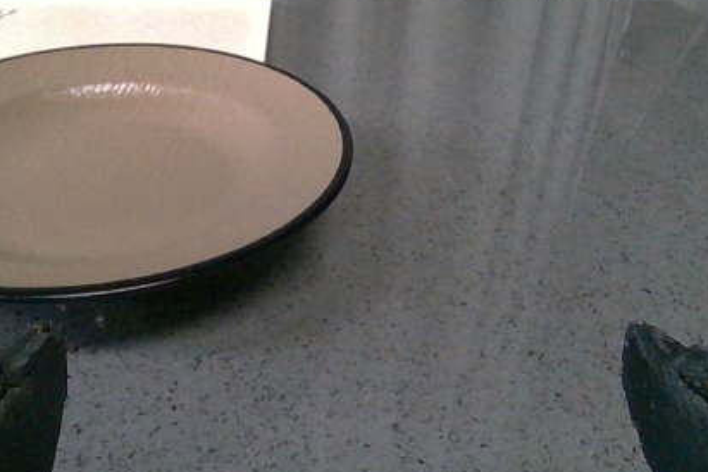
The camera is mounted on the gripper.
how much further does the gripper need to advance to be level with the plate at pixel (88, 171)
about 218mm
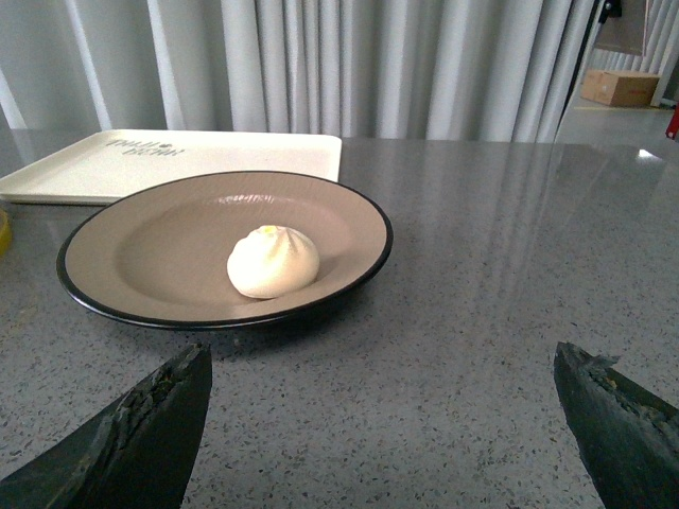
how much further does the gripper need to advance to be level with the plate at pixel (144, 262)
about 183mm
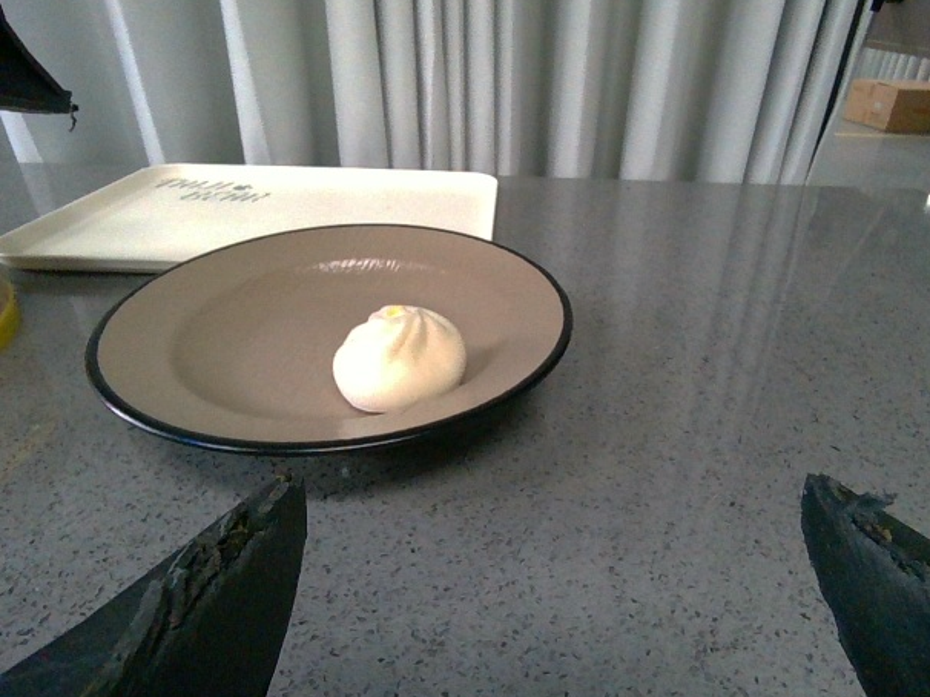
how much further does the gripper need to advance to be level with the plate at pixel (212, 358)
about 183mm
